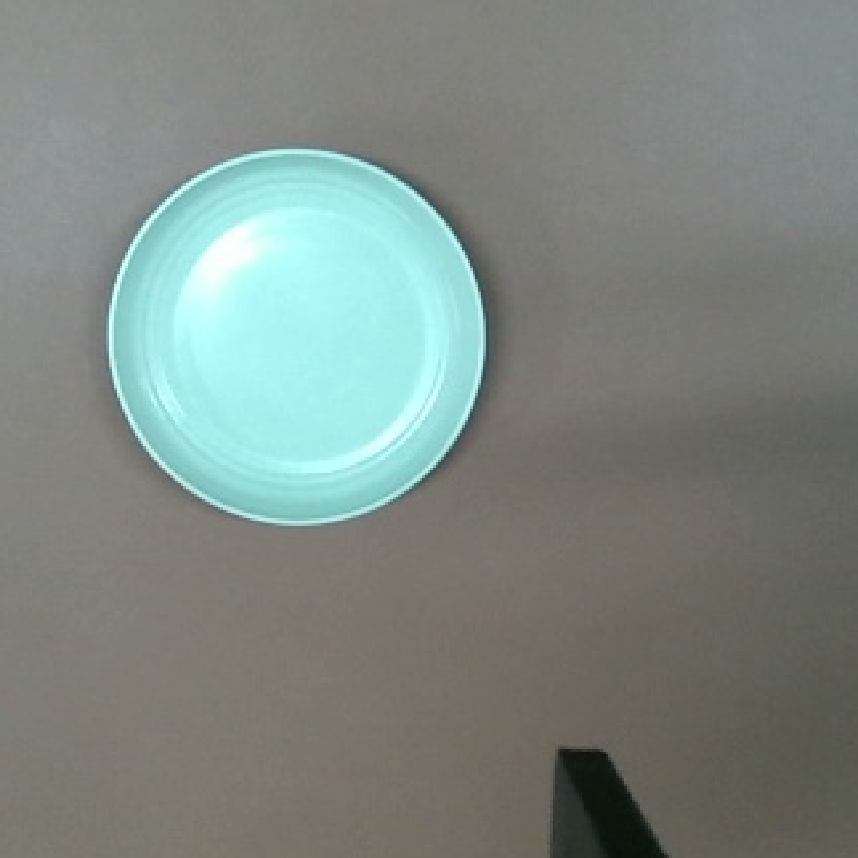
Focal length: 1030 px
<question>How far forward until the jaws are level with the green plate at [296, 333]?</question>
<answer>408 mm.</answer>
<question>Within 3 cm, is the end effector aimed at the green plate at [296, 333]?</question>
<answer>No.</answer>
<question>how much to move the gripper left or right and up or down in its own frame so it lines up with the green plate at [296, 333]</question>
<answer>Left 2 mm and up 68 mm.</answer>
